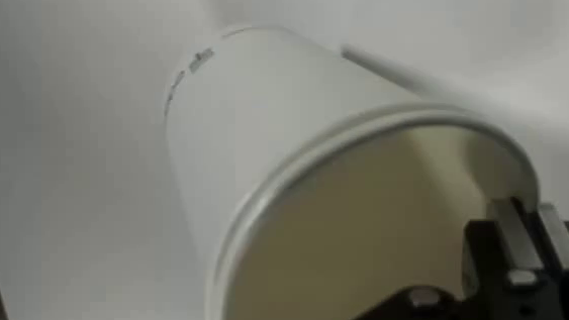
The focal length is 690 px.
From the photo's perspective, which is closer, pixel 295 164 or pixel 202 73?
pixel 295 164

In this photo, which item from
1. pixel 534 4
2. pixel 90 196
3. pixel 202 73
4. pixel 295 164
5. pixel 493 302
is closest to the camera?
pixel 493 302

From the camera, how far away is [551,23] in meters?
0.178

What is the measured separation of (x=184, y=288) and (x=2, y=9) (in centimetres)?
13.7

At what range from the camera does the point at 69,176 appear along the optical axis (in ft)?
1.018

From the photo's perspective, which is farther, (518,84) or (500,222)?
(518,84)

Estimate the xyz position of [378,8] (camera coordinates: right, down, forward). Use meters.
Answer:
(0.029, -0.046, 0.207)

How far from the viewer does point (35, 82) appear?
30.5 centimetres

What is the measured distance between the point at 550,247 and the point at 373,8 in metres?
0.099

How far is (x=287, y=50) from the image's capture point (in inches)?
7.56

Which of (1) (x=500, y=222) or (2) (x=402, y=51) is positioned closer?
(1) (x=500, y=222)

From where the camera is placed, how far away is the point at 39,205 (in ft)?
1.075

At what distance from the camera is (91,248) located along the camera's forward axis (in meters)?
0.316

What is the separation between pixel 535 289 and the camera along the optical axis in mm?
117

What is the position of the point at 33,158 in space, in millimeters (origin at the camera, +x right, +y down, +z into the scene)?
(-107, 0, 320)

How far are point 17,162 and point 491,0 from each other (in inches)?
8.98

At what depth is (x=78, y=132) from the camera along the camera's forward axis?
29.9 cm

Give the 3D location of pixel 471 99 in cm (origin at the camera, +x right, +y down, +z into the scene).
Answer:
(5.5, -1.8, 19.8)

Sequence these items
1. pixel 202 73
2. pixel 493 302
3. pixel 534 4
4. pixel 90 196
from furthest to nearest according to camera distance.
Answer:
1. pixel 90 196
2. pixel 202 73
3. pixel 534 4
4. pixel 493 302

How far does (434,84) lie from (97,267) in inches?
7.21

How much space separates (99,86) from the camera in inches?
11.19

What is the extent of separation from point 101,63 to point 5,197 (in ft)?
0.325
